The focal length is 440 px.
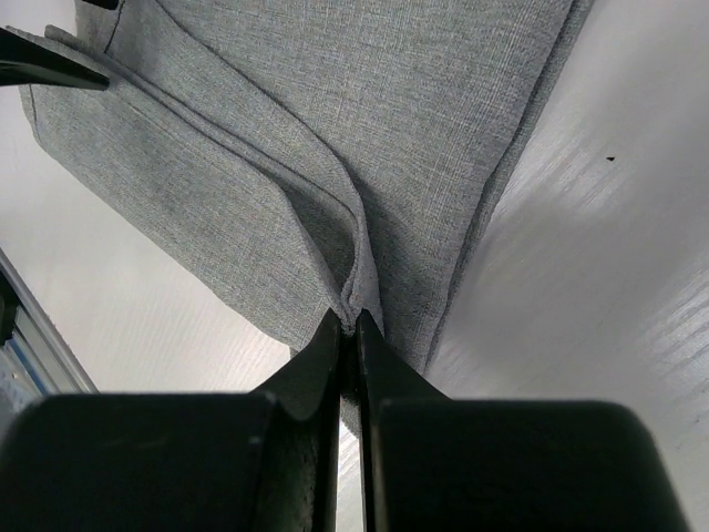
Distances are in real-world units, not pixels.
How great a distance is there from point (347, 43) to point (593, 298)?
118 millimetres

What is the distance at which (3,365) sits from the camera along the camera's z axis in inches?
15.36

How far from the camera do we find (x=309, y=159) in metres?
0.169

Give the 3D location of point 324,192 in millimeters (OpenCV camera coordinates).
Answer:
(-12, -28, 168)

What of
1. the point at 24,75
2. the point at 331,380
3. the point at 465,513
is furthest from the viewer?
the point at 24,75

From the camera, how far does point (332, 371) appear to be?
0.092m

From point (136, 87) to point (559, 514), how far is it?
245 millimetres

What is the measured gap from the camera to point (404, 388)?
0.081m

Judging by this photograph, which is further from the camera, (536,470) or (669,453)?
(669,453)

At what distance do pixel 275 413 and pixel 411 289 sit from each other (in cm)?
12.3

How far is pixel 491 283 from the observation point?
14.8 cm

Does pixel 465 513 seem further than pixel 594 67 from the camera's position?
No

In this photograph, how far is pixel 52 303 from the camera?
324 millimetres

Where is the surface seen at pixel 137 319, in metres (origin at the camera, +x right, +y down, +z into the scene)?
(-0.135, 0.034, 0.267)

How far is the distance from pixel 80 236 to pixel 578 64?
0.296 metres

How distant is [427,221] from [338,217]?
0.036m

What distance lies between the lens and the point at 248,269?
0.192m

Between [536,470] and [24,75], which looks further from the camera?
[24,75]

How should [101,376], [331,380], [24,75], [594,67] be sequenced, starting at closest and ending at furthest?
1. [331,380]
2. [594,67]
3. [24,75]
4. [101,376]

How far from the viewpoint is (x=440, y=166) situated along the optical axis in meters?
0.141

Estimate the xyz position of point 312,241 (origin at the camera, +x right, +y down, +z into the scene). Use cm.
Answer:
(-1.7, -1.0, 17.1)

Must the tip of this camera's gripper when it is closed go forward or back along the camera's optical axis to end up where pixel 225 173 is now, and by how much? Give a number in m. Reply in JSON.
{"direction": "forward", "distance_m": 0.040}

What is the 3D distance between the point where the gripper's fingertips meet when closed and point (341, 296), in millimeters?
8

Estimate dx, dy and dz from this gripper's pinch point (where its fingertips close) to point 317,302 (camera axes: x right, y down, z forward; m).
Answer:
(-0.013, -0.004, 0.023)

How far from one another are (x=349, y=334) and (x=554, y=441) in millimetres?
92

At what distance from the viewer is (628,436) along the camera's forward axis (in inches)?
1.23

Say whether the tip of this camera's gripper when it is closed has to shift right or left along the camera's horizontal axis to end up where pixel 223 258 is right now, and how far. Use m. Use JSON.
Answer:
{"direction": "left", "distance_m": 0.059}
